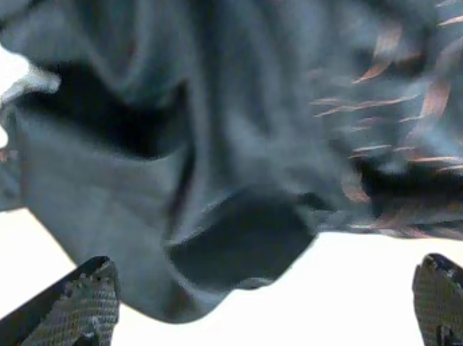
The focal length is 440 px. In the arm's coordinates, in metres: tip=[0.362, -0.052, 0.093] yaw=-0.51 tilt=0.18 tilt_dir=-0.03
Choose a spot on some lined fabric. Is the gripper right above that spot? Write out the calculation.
Lined fabric: pixel (388, 62)
Spot straight below the gripper: (236, 152)
Offset right in the picture ≈ 0.057 m
Offset up in the picture ≈ 0.029 m
Picture right, in the arm's axes = (cos(yaw), sin(yaw)) = (cos(-0.51), sin(-0.51)) = (0.873, -0.488)
Picture up, in the arm's axes = (-sin(yaw), cos(yaw)) = (0.488, 0.873)
Move = offset right × picture right + offset up × picture up = 0.057 × (0.873, -0.488) + 0.029 × (0.488, 0.873) = (0.064, -0.002) m
New position = tip + move = (0.362, -0.052) + (0.064, -0.002) = (0.426, -0.054) m
Length of the move = √(0.064² + (-0.002)²) = 0.064 m
Lined up (within 0.02 m)? 0.064 ≥ 0.02, so no
